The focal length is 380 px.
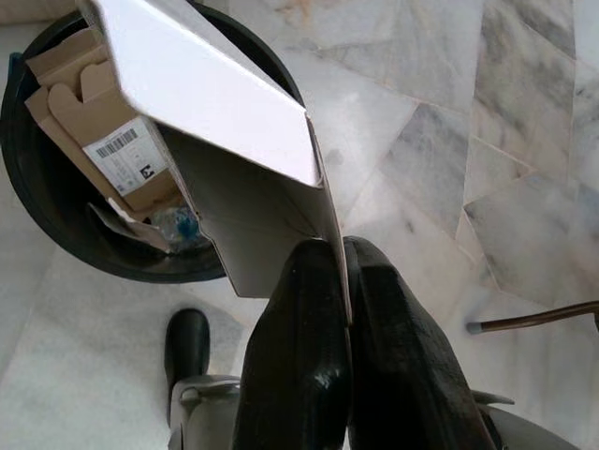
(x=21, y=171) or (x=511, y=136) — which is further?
(x=511, y=136)

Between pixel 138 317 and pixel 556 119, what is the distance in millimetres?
1026

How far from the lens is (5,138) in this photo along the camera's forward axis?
33.4 centimetres

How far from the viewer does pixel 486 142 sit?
859 mm

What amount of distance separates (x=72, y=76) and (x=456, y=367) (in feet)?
1.41

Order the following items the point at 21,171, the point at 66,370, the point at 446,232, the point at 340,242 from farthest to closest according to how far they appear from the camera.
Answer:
the point at 446,232 > the point at 66,370 > the point at 21,171 > the point at 340,242

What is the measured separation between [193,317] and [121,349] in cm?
11.6

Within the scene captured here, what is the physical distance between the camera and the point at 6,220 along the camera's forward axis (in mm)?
564

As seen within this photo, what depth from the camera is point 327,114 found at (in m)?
0.75

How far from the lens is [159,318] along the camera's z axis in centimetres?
61.1

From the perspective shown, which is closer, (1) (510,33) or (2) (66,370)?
(2) (66,370)

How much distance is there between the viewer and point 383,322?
63mm

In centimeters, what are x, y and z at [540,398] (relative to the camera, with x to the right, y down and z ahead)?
(53.8, 39.0, 85.6)

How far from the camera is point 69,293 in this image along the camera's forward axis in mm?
579

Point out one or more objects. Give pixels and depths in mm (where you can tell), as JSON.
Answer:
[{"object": "flattened brown cardboard box", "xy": [106, 142], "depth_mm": 424}, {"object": "white folded carton", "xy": [207, 88]}]

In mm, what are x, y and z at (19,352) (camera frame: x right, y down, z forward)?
(-413, 184, 554)

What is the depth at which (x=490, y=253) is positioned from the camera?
83.4 centimetres

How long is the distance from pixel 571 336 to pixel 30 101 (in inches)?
43.63
